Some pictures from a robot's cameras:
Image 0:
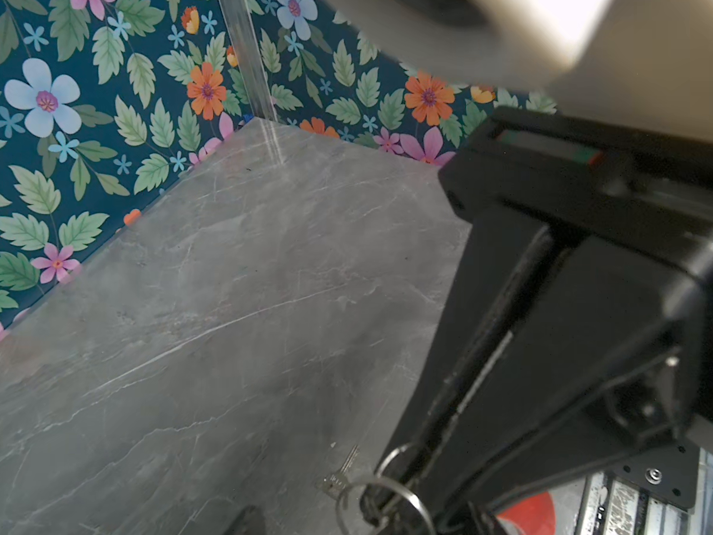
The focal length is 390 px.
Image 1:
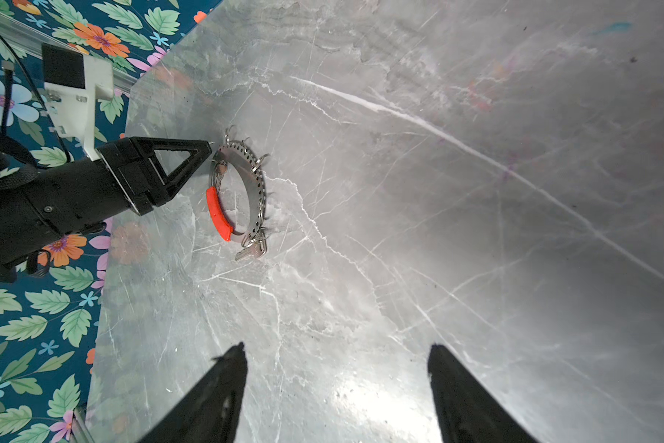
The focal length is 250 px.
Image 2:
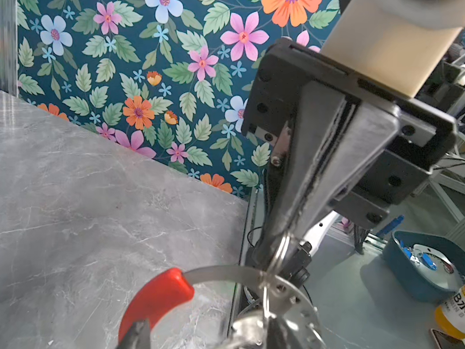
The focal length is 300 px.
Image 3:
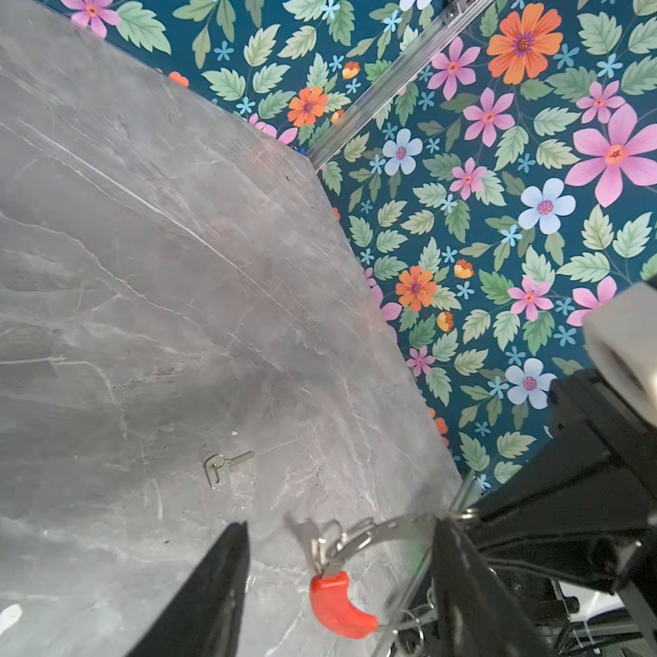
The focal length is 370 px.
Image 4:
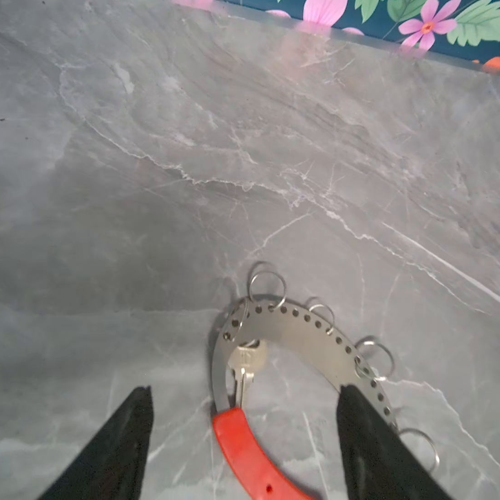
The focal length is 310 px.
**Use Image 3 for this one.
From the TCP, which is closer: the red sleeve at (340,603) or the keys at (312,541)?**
the red sleeve

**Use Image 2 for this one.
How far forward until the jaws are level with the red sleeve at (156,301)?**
Close to 1.2 inches.

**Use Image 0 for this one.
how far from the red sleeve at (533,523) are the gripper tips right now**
Something like 4.7 inches.

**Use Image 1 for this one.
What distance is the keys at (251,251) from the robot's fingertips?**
It measures 7.8 inches.

